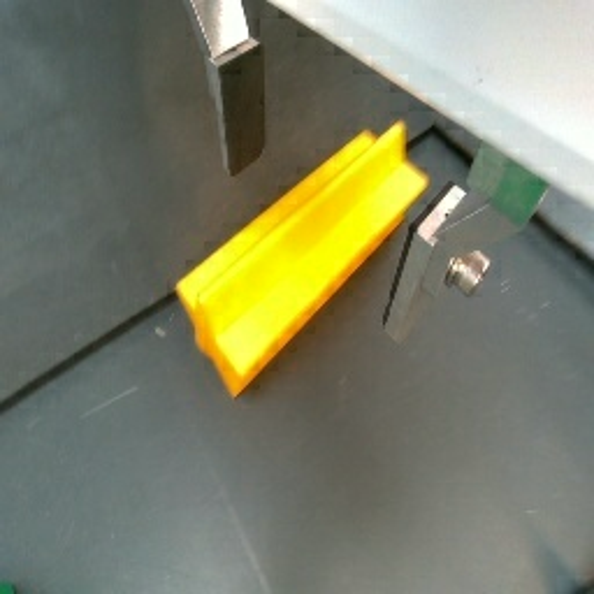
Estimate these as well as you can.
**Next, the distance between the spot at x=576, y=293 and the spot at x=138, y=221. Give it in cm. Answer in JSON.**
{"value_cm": 27.4}

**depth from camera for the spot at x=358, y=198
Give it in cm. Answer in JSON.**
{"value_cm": 21.1}

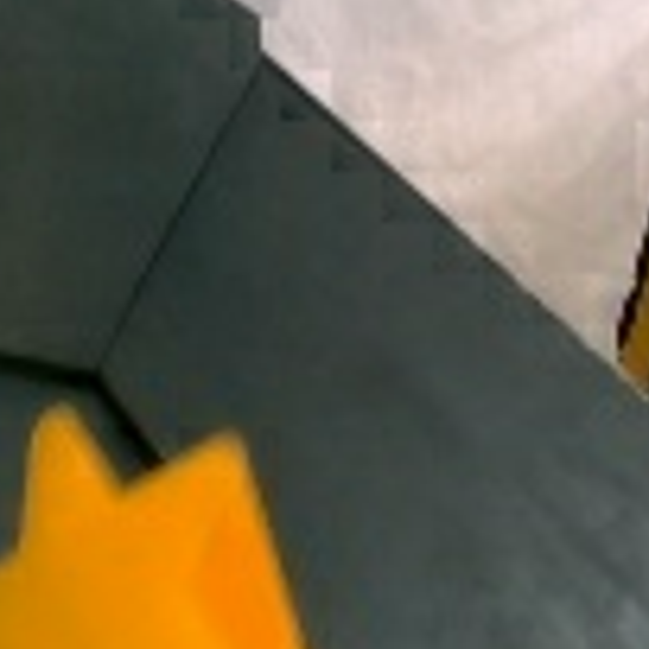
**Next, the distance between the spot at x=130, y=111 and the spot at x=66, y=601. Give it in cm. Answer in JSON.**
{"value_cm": 42.5}

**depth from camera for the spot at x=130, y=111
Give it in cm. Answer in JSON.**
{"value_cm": 55.1}

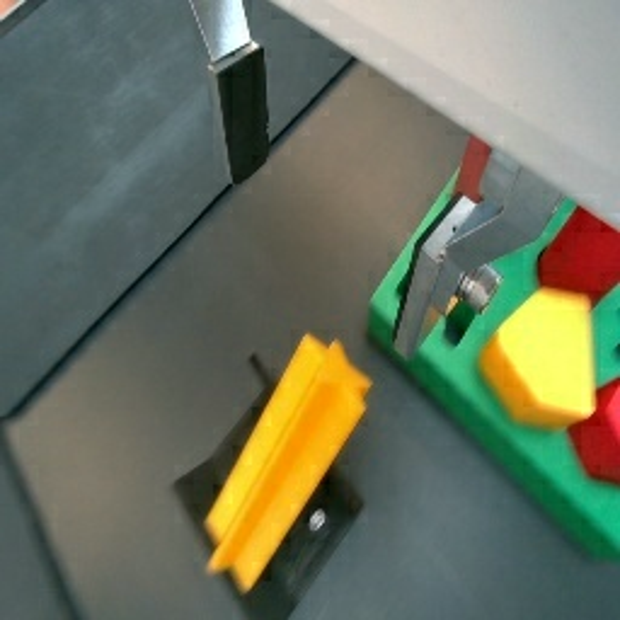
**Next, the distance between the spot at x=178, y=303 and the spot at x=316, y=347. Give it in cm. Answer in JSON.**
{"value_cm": 21.1}

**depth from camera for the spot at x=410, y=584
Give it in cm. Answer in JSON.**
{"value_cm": 30.5}

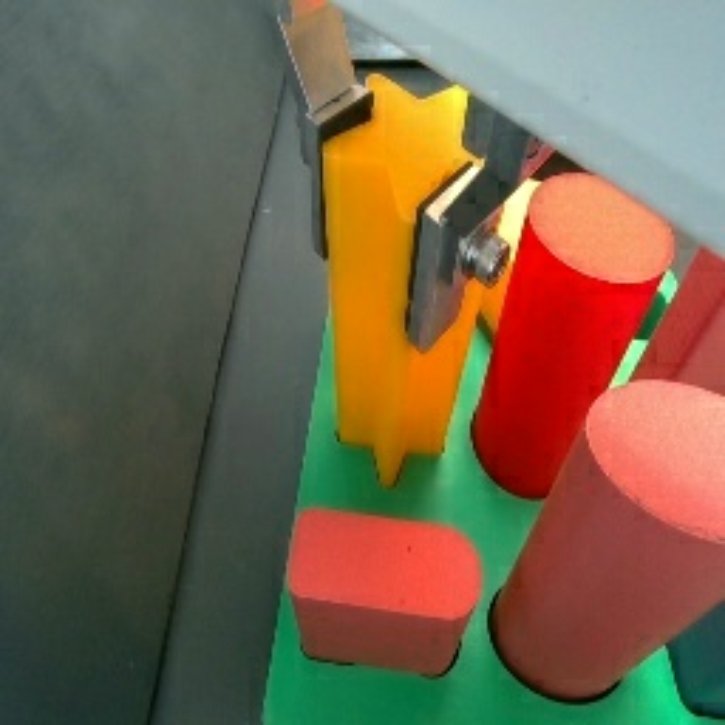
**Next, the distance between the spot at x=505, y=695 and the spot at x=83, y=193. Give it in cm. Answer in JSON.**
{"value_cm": 30.1}

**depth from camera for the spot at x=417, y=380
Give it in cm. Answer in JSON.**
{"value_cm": 17.7}

